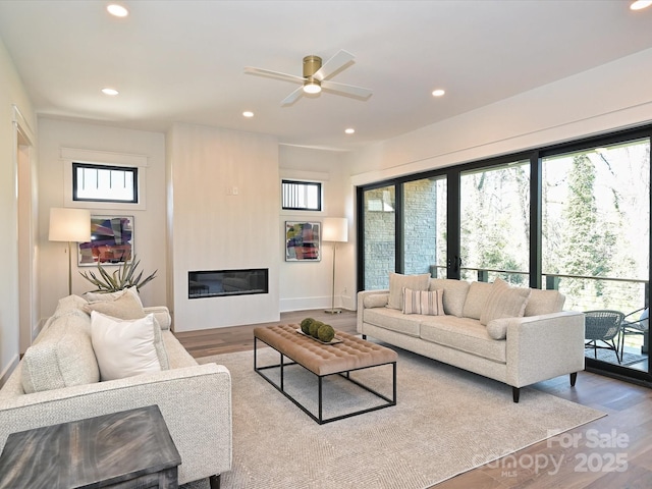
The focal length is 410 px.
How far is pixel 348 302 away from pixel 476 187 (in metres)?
3.23

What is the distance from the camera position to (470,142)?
201 inches

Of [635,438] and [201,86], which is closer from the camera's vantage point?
[635,438]

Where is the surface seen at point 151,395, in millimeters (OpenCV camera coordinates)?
(-788, 682, 1834)

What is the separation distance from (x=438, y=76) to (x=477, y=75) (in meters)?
0.37

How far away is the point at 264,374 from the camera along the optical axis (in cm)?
387

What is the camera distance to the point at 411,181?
634 centimetres

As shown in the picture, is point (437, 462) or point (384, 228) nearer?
point (437, 462)

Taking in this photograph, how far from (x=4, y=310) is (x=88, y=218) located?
6.86 ft

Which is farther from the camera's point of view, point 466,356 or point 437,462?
point 466,356

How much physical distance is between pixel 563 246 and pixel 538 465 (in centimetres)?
266

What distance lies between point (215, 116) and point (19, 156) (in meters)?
2.26

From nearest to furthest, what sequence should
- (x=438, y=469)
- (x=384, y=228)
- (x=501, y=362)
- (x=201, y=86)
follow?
(x=438, y=469)
(x=501, y=362)
(x=201, y=86)
(x=384, y=228)

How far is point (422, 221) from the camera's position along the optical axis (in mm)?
6156

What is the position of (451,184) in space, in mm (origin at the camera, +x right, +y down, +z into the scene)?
(1708, -809, 5523)

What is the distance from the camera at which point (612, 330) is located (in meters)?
3.93

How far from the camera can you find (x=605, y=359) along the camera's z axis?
13.0 ft

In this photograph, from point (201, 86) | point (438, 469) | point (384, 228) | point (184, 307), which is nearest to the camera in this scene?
point (438, 469)

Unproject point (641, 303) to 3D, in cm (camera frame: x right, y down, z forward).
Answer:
(286, 53, 369)

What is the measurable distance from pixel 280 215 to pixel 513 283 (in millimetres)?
3942

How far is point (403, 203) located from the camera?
652 centimetres

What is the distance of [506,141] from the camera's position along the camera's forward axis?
464 cm

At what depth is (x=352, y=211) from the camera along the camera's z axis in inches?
291
